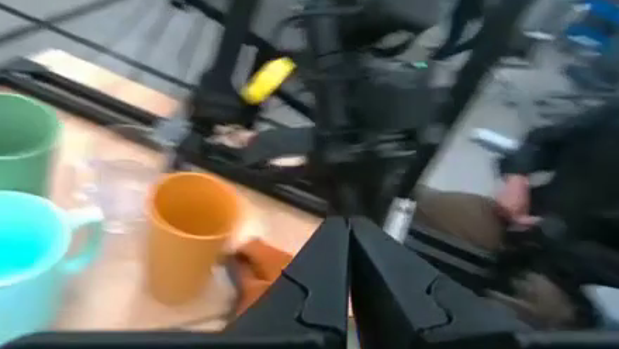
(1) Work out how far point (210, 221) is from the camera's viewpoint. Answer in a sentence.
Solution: It's roughly 420 mm from the lens.
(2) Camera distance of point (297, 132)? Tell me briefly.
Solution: Close to 337 mm.
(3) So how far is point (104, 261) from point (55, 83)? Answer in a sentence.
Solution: It's about 557 mm.
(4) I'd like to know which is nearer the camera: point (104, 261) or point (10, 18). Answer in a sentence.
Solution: The nearer one is point (104, 261).
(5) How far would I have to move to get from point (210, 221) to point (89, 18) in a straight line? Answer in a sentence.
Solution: I get 3070 mm.
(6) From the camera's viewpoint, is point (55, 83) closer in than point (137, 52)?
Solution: yes
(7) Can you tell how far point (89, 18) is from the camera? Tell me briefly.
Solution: About 2953 mm from the camera.
